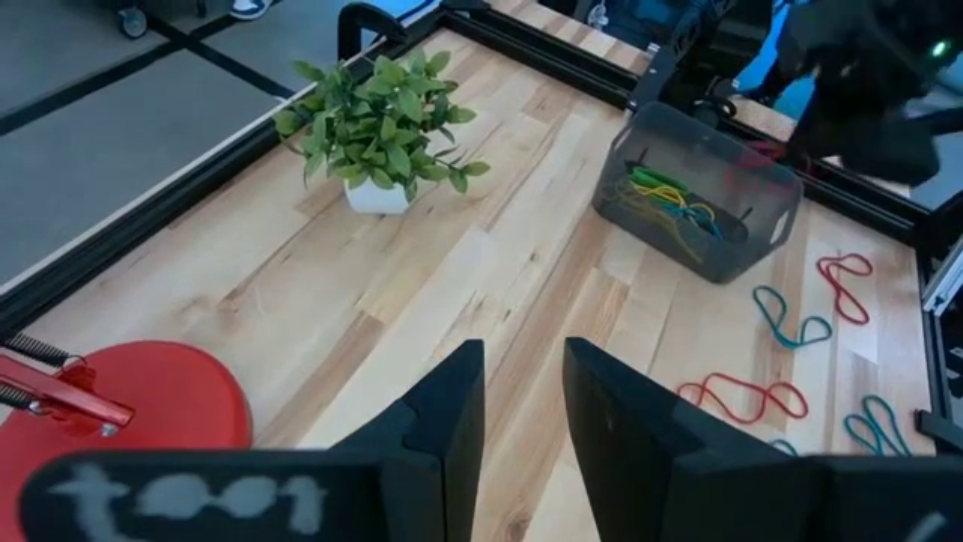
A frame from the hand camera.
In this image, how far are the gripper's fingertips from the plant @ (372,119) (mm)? I estimate 321 mm.
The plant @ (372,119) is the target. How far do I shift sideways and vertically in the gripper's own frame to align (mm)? It's 99 mm left and 40 mm up.
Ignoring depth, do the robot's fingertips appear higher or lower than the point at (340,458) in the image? In the image, the robot's fingertips appear higher than the point at (340,458).
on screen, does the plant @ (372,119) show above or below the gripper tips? The plant @ (372,119) appears above the gripper tips in the photo.
